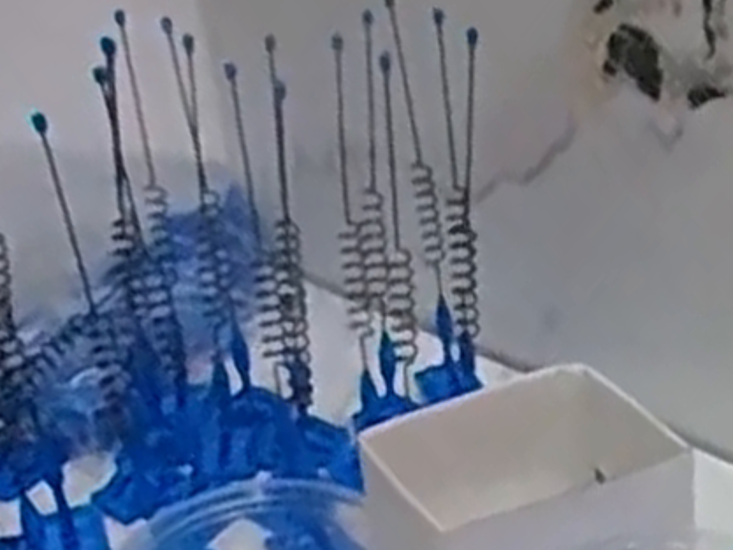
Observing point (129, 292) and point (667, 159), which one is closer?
point (667, 159)

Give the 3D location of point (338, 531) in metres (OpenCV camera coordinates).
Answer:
(-0.013, 0.119, 0.631)

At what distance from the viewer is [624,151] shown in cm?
66.6

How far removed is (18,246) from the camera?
2.550ft

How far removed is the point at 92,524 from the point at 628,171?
1.054 ft

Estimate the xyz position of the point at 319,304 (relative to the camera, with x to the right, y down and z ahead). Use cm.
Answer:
(-2.8, 1.8, 82.4)

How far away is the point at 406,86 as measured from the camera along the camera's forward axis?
0.664 m

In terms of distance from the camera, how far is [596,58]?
25.42 inches

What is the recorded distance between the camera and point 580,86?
26.11 inches

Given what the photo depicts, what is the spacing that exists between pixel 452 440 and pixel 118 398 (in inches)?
8.92

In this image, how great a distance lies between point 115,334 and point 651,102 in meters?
0.306

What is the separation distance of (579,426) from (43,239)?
340mm

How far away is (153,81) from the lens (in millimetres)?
681

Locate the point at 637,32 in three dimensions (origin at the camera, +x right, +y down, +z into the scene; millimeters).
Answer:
(127, -114, 626)

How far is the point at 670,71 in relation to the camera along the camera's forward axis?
0.618 m

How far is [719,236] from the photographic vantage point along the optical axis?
0.635 metres

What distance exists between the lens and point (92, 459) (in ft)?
2.463

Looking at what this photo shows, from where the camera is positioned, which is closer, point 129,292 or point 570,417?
point 570,417

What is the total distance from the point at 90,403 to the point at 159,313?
0.064 meters

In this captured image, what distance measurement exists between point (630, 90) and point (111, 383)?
1.041ft
